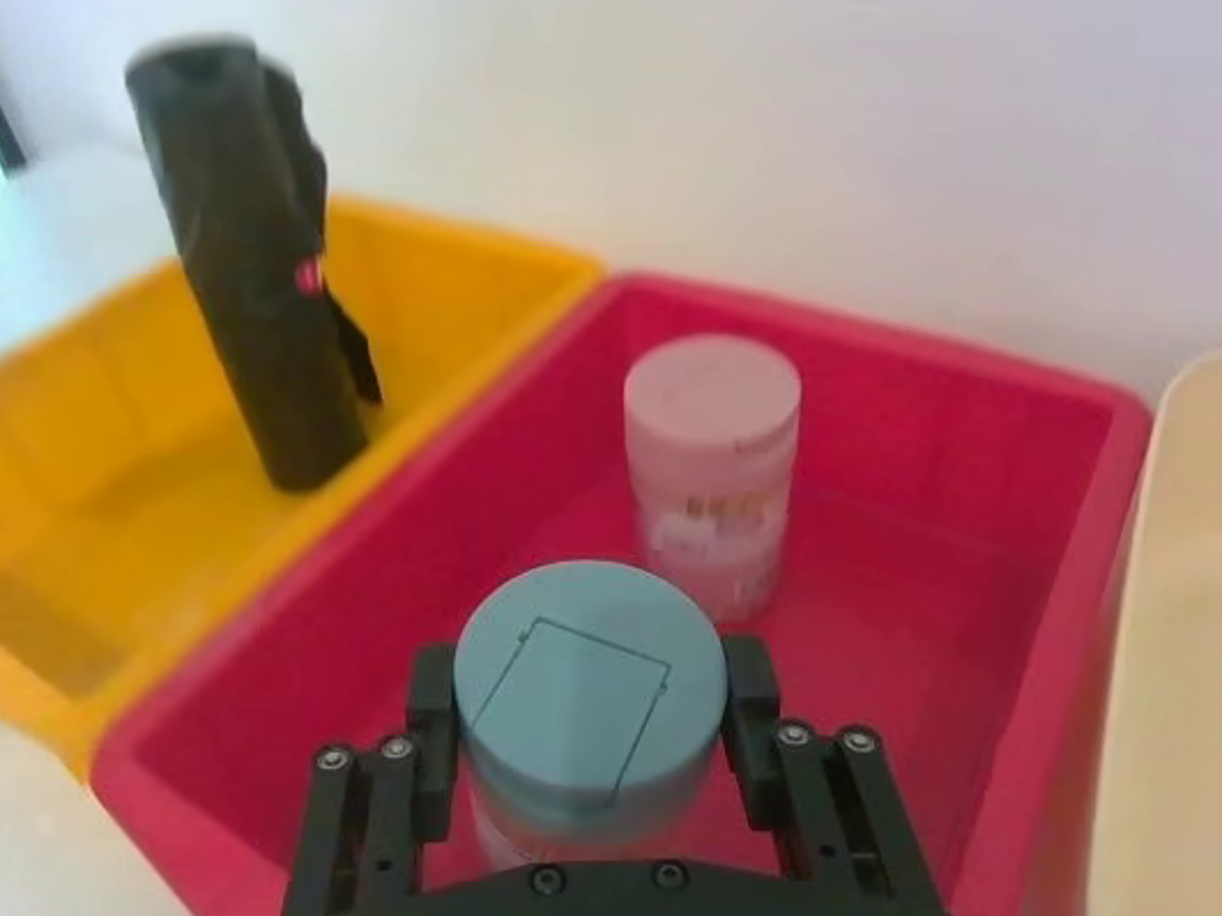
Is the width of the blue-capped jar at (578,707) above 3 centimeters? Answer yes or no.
Yes
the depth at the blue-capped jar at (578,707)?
I'd say 15.3 centimeters.
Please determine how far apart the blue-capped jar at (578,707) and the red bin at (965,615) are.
Roughly 18.6 centimeters in a straight line.
